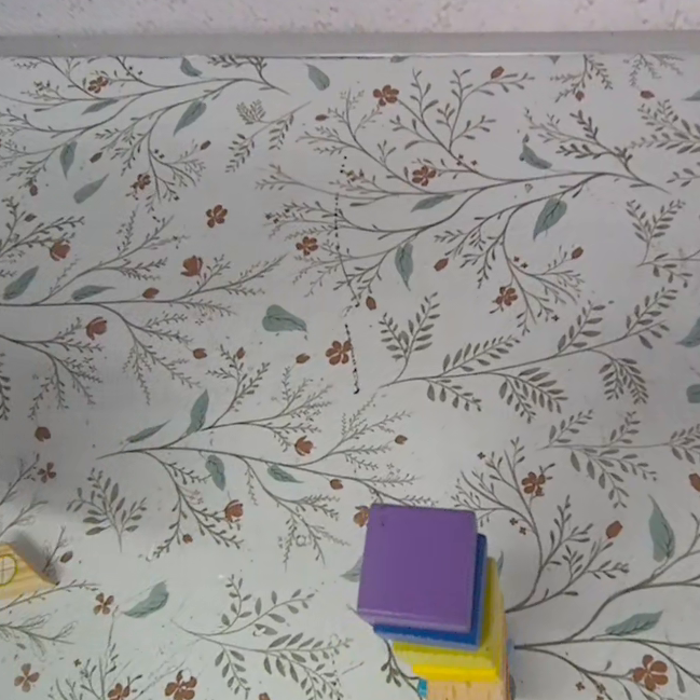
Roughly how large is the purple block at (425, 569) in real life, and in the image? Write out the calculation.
True span ≈ 3.0 cm
Opposite edges: (363, 564), (475, 573)
Span in pixels = √((475 − 363)² + (573 − 564)²) = 112 px
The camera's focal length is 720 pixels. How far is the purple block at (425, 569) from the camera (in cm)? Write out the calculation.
Distance from the camera = focal length × true span ÷ span in pixels = 720 × 3.0 ÷ 112 = 19.3 cm
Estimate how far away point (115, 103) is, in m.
0.56
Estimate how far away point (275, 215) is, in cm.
49.7
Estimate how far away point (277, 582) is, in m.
0.40
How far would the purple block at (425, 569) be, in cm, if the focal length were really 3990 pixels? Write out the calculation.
Distance from the camera = focal length × true span ÷ span in pixels = 3990 × 3.0 ÷ 112 = 106.9 cm
